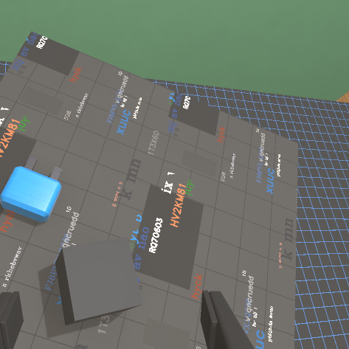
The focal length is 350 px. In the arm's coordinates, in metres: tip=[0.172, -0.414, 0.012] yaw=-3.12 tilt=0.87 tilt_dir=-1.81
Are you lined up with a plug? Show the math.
Plug: at (31, 192)
Spot straight below the gripper: (83, 318)
Gap right in the image: about -0.040 m
Gap up in the image: about 0.091 m
Image right, in the arm's axes = (cos(yaw), sin(yaw)) = (cos(-3.12), sin(-3.12)) = (-1.000, -0.022)
Image up, in the arm's axes = (-sin(yaw), cos(yaw)) = (0.022, -1.000)
Move = gap right * image right + gap up * image up = -0.040 * (-1.000, -0.022) + 0.091 * (0.022, -1.000) = (0.042, -0.090) m
Target = tip + move = (0.172, -0.414) + (0.042, -0.090) = (0.214, -0.504) m
Distance to move = sqrt(0.042^2 + (-0.090)^2) = 0.099 m
Lined up (within 0.02 m)? 0.099 >= 0.02, so no
